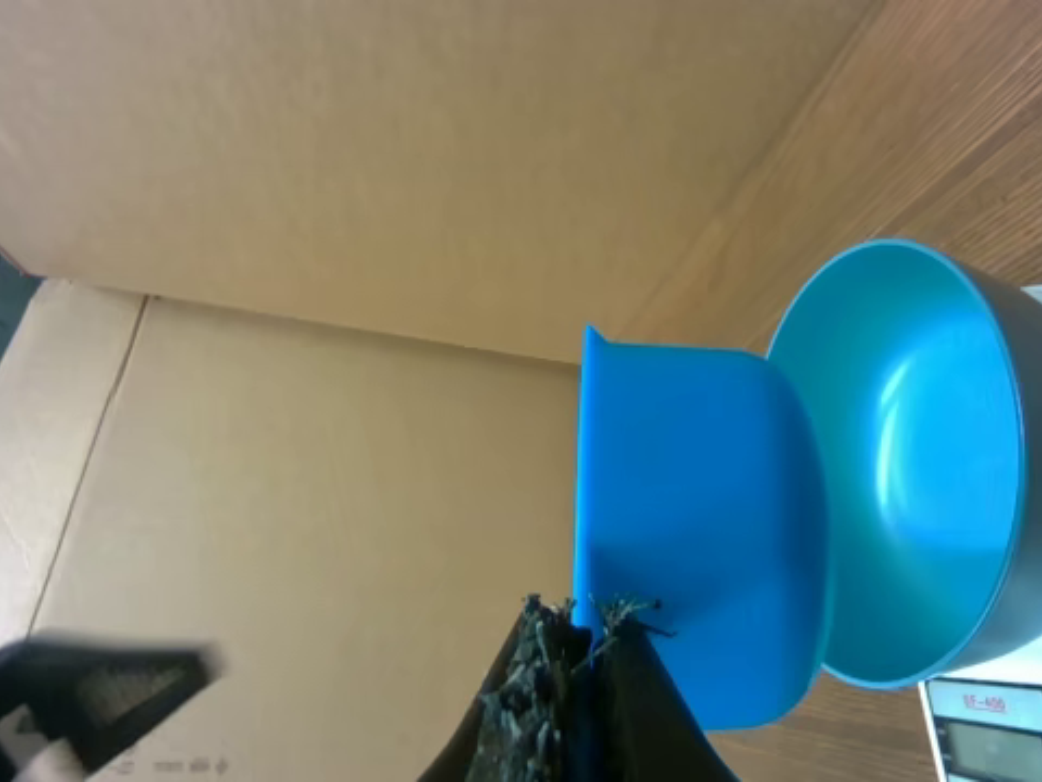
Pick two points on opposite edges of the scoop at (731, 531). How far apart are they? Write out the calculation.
True size ≈ 3.7 cm
Edge pixels: (576, 526), (821, 535)
Apparent size = √((821 − 576)² + (535 − 526)²) = 245 px
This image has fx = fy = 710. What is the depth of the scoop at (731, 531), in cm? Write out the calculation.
Depth = focal length × true size / apparent size = 710 × 3.7 / 245 = 10.7 cm
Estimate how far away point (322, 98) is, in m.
0.553
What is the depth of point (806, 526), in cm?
10.5
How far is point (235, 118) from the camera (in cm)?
57.7
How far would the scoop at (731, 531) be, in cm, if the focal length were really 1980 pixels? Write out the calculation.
Depth = focal length × true size / apparent size = 1980 × 3.7 / 245 = 29.9 cm
